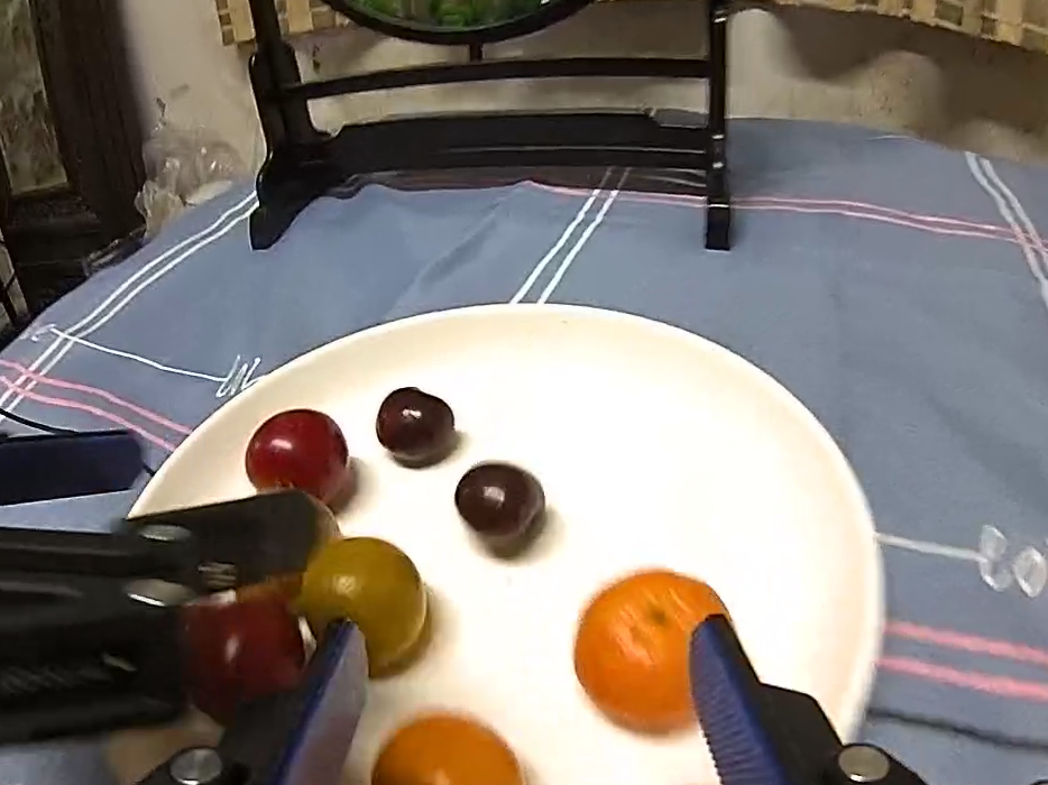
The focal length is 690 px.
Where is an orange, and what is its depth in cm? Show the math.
Location: (631, 657)
Endpoints: (620, 725), (667, 571)
Size in pixels = √((667 - 620)² + (725 - 571)²) = 161 px
Physical size ≈ 4.3 cm
Distance = focal length · physical size / size in pixels = 690 · 4.3 / 161 = 18.4 cm
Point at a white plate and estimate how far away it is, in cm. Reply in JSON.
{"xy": [668, 455], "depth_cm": 25.6}
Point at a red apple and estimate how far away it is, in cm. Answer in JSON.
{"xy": [294, 450], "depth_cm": 23.7}
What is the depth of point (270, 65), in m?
0.453
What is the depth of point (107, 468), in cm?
17.7
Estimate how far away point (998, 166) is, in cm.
45.3
